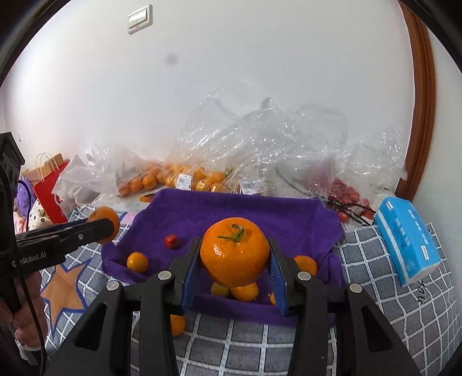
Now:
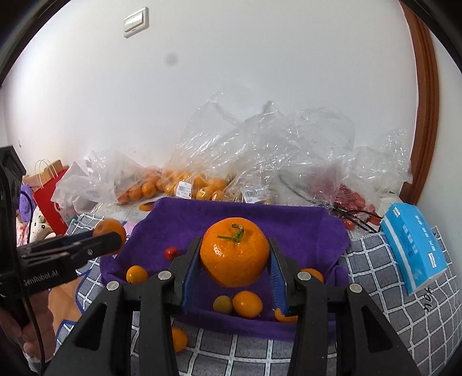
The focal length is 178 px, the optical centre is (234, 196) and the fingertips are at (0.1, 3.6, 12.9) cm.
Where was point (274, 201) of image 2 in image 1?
[271, 192]
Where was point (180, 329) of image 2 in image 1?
[178, 315]
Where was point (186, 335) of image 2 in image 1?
[184, 319]
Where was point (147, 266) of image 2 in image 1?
[147, 254]
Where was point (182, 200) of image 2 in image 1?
[182, 191]
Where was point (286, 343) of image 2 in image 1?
[281, 328]
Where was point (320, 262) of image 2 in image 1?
[314, 251]
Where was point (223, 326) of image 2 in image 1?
[220, 309]
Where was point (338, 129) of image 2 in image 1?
[333, 124]
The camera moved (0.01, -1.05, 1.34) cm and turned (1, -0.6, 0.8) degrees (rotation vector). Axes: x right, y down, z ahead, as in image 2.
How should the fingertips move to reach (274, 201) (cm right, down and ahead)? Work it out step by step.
In image 1: (271, 192)
Lens distortion: small
With the camera's turn undone = (271, 192) rotated by (-1, 0.6, -0.8) degrees = (273, 195)
Shift in y = 195 - 201 = -6 px, too small to triangulate
Depth by eye ≈ 33.3 cm
Right of the camera = (x - centre x) * depth / focal length = (274 - 234) * 33.3 / 178 = 7.5 cm
Down from the camera = (y - centre y) * depth / focal length = (201 - 196) * 33.3 / 178 = 0.9 cm
From the fingertips = (right, down, depth) - fingertips = (7.5, 0.9, 33.3) - (0.1, 3.6, 12.9) = (7.4, -2.7, 20.4) cm
Between the fingers? no
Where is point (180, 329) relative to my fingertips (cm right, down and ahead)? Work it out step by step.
In image 1: (178, 315)
Lens distortion: too large to triangulate
Depth by eye ≈ 15.8 cm
Right of the camera ≈ -6.4 cm
Down from the camera ≈ 15.5 cm
From the fingertips = (right, down, depth) - fingertips = (-6.4, 15.5, 15.8) - (0.1, 3.6, 12.9) = (-6.5, 11.9, 2.9) cm
Between the fingers? no
